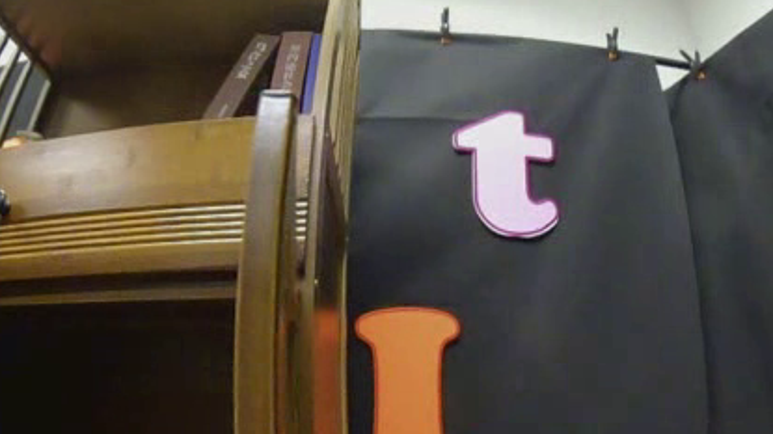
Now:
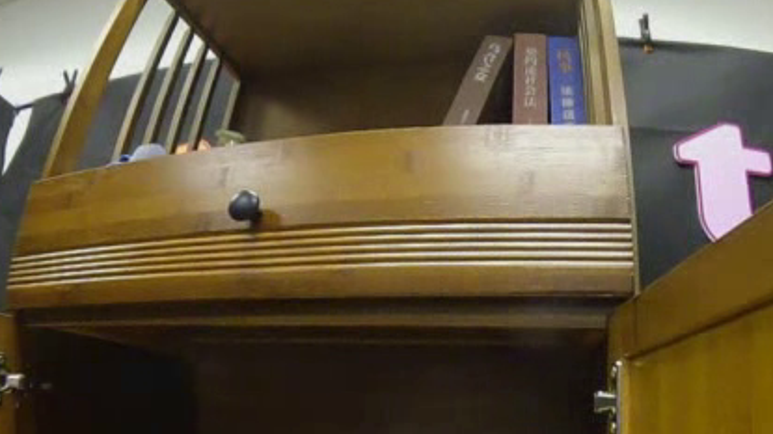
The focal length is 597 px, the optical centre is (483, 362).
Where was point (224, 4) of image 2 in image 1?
[38, 11]
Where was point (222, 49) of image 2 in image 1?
[34, 52]
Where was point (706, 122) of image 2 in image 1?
[490, 110]
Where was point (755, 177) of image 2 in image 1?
[534, 163]
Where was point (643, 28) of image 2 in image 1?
[443, 22]
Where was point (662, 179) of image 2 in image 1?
[439, 166]
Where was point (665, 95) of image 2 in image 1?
[455, 86]
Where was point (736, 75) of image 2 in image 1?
[532, 65]
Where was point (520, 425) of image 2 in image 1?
hidden
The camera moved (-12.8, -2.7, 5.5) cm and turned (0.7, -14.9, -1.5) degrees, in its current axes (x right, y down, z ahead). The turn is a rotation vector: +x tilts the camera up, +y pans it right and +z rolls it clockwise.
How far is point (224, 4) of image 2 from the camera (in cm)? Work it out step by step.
Match in image 1: (38, 11)
Lens distortion: too large to triangulate
Depth by eye ≈ 71.6 cm
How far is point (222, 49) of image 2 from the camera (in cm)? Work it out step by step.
Match in image 1: (34, 52)
Lens distortion: too large to triangulate
Depth by eye ≈ 83.8 cm
